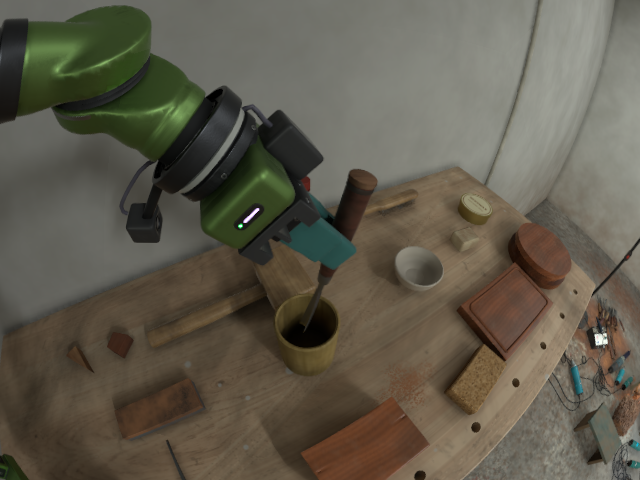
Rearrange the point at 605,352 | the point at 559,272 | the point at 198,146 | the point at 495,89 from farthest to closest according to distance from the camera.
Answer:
the point at 605,352 > the point at 495,89 > the point at 559,272 > the point at 198,146

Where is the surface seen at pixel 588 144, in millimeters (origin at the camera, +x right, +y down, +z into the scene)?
(2669, -949, 1686)

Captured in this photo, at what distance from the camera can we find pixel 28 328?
0.36 m

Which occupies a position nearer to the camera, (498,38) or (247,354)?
(247,354)

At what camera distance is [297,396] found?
367 mm

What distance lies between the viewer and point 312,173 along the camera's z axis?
0.58 metres

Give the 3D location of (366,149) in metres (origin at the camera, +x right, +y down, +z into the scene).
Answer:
(0.109, -0.212, 0.615)

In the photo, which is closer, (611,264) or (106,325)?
(106,325)

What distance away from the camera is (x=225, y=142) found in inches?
4.94

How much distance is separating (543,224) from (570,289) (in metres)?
2.18

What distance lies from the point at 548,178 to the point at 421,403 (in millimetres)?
2646

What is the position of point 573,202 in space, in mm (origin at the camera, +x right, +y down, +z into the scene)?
(2727, -403, 2057)

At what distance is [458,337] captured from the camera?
1.424 ft

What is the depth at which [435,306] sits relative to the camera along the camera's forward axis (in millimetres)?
482

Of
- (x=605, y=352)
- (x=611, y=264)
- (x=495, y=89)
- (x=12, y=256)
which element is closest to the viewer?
(x=12, y=256)

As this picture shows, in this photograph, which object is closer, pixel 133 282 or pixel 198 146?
pixel 198 146

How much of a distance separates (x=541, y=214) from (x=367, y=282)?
8.946 feet

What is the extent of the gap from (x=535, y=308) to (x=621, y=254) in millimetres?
2920

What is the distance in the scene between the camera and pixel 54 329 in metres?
0.38

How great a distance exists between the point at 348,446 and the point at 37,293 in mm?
669

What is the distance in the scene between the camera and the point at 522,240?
1.782 feet

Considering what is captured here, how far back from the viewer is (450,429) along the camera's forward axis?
32.0cm

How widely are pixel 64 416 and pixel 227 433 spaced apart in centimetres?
33.5
